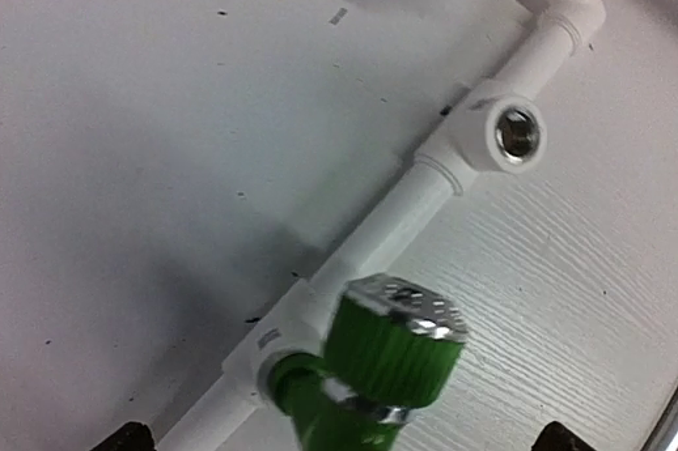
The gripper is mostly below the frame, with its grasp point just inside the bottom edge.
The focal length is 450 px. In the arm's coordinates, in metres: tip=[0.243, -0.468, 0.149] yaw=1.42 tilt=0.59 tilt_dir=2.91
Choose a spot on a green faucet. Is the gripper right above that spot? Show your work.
Green faucet: pixel (385, 365)
Spot straight below the gripper: (345, 427)
Error right in the image ≈ 0.010 m
Error up in the image ≈ 0.019 m
Image right, in the arm's axes = (cos(yaw), sin(yaw)) = (cos(1.42), sin(1.42)) = (0.150, 0.989)
Image up, in the arm's axes = (-sin(yaw), cos(yaw)) = (-0.989, 0.150)
Move = error right × image right + error up × image up = 0.010 × (0.150, 0.989) + 0.019 × (-0.989, 0.150) = (-0.017, 0.013) m
New position = tip + move = (0.243, -0.468) + (-0.017, 0.013) = (0.226, -0.455) m
Length of the move = √((-0.017)² + 0.013²) = 0.021 m
Lined up (within 0.02 m)? 0.021 ≥ 0.02, so no
